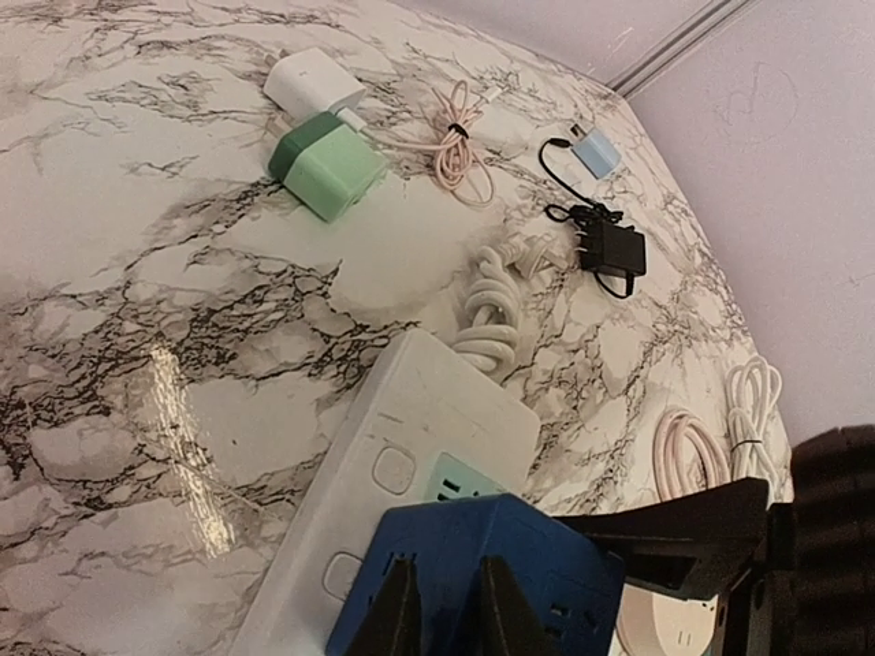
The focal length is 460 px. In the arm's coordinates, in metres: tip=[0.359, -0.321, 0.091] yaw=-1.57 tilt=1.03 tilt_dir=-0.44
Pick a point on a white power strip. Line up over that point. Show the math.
White power strip: pixel (424, 406)
Going straight down, the gripper lands at: (438, 576)
Gap right in the image ≈ 0.028 m, after correcting for the viewing angle (in raw pixels, the point is left of the landing spot)
Gap up in the image ≈ 0.060 m
Image right, in the arm's axes = (cos(yaw), sin(yaw)) = (cos(-1.57), sin(-1.57)) = (0.001, -1.000)
Image up, in the arm's axes = (-sin(yaw), cos(yaw)) = (1.000, 0.001)
Move = gap right * image right + gap up * image up = 0.028 * (0.001, -1.000) + 0.060 * (1.000, 0.001) = (0.060, -0.028) m
Target = tip + move = (0.359, -0.321) + (0.060, -0.028) = (0.419, -0.349) m
Distance to move = sqrt(0.060^2 + (-0.028)^2) = 0.066 m
Lined up to begin with (within 0.02 m)? 0.066 >= 0.02, so no
